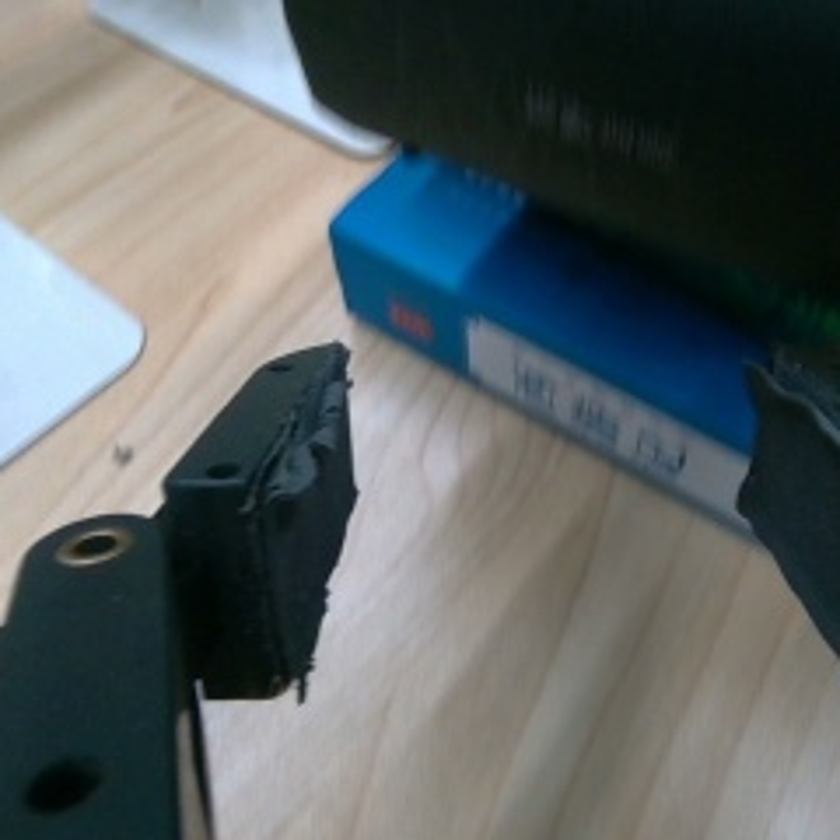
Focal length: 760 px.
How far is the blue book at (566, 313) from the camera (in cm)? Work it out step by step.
True size: about 3.4 cm
Opposite edges: (517, 403), (601, 250)
Size in the image = sqrt((601 - 517)^2 + (403 - 250)^2) = 175 px
Depth = focal length * true size / size in the image = 760 * 3.4 / 175 = 14.8 cm
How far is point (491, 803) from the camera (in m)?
0.120
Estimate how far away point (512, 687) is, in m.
0.130
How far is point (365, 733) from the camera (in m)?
0.127
